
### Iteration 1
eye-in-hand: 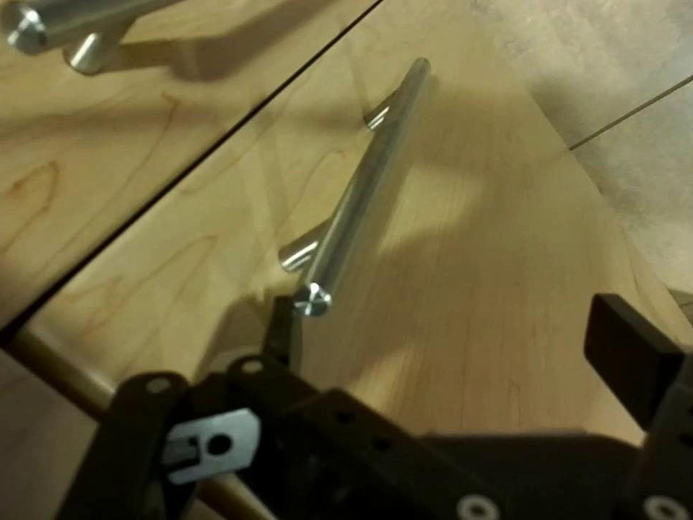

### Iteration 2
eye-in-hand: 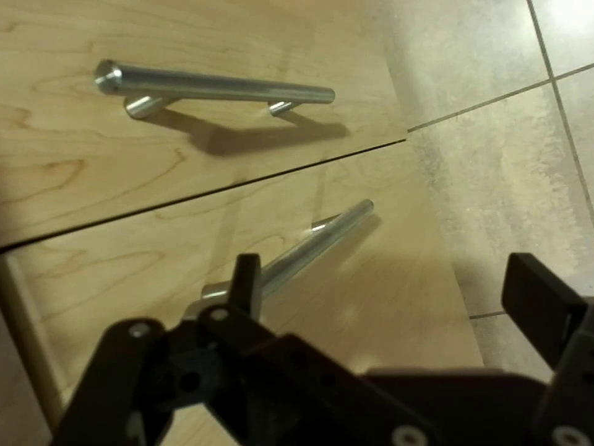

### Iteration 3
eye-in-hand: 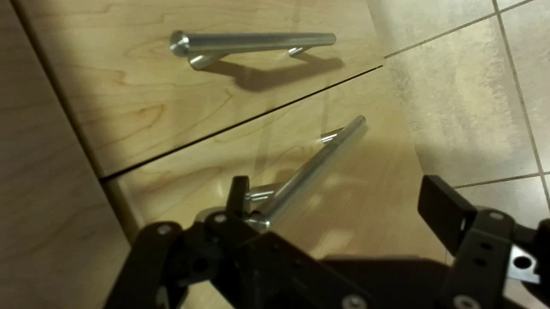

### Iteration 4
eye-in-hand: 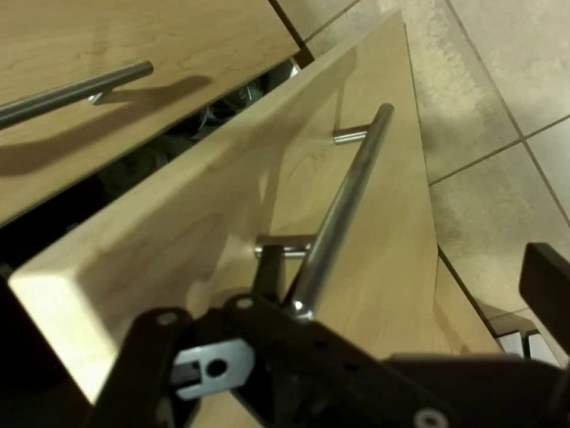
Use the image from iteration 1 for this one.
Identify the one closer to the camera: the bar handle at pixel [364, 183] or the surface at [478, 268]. the bar handle at pixel [364, 183]
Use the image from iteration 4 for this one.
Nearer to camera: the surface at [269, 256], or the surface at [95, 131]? the surface at [269, 256]
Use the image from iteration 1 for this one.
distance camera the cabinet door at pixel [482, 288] around 29.6 centimeters
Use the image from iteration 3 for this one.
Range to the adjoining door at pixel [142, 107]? around 15.0 centimeters
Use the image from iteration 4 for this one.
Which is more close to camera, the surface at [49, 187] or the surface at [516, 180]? the surface at [49, 187]
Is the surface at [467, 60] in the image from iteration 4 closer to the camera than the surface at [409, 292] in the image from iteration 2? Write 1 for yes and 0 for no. 0
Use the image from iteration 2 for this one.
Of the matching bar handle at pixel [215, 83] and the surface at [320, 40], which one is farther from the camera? the surface at [320, 40]
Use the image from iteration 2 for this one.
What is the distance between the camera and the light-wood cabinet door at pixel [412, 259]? around 51.1 centimeters
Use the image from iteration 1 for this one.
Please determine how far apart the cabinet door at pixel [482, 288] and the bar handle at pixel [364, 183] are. around 14.0 centimeters
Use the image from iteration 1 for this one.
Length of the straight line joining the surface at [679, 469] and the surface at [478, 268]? around 22.8 centimeters
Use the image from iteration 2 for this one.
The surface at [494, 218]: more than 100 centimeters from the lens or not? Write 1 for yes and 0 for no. 0
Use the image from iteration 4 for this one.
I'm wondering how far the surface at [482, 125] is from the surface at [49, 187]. around 68.6 centimeters
